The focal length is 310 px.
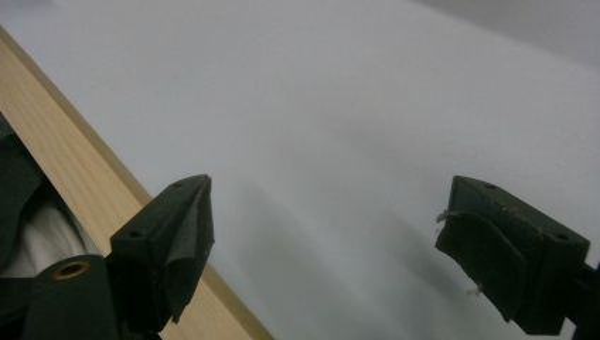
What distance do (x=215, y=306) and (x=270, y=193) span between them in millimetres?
48

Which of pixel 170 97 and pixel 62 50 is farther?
pixel 62 50

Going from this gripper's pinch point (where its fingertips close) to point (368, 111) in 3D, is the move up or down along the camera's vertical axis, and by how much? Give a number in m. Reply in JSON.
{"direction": "up", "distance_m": 0.035}

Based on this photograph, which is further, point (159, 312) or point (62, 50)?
point (62, 50)

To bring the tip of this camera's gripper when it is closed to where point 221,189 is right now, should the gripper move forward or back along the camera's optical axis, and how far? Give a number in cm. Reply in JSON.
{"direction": "forward", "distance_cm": 2.0}

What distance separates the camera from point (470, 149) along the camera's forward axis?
135 mm

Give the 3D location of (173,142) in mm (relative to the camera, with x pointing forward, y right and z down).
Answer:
(147, -61, -13)

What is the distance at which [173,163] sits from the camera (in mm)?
141

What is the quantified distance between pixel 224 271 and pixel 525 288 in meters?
0.092

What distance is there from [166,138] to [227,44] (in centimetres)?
7.2

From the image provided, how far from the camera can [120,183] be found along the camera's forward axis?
0.480 ft

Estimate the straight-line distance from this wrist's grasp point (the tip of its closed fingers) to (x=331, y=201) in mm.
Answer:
16

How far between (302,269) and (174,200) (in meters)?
0.056

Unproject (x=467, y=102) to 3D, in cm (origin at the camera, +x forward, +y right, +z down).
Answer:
(14.9, 8.2, -3.3)

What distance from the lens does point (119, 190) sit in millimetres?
144

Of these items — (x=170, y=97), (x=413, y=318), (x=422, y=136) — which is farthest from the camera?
(x=170, y=97)

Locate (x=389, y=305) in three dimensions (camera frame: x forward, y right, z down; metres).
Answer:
(0.105, 0.031, 0.046)

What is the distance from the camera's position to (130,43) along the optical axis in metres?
0.191

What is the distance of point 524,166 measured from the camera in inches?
5.09

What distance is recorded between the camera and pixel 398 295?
10.6cm

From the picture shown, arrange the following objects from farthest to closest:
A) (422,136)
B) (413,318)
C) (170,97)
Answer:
(170,97) → (422,136) → (413,318)

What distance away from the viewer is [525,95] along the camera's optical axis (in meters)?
0.149

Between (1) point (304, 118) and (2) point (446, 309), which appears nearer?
(2) point (446, 309)

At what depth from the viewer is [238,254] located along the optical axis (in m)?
0.118

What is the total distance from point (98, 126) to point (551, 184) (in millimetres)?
209

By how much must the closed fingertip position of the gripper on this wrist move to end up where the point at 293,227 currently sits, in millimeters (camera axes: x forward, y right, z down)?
(9, -11, 16)

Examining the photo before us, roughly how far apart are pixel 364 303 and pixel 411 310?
0.051 feet
